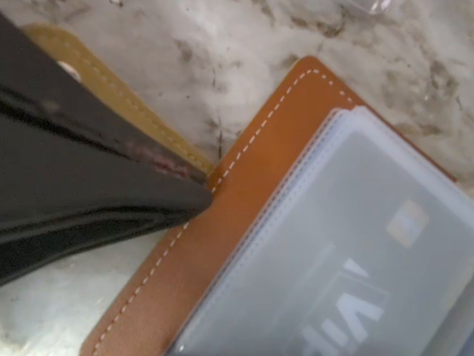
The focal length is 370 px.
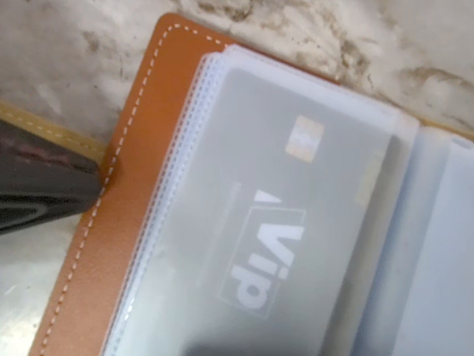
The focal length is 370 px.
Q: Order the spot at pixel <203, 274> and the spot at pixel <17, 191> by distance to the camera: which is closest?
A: spot at pixel <17, 191>
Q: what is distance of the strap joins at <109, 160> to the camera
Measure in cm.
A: 10.8
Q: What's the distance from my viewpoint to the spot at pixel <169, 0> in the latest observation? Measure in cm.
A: 11.6
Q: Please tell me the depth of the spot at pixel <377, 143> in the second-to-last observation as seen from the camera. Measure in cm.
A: 10.2
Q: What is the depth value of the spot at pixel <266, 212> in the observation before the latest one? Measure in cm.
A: 10.3
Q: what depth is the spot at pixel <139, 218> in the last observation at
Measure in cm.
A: 10.5
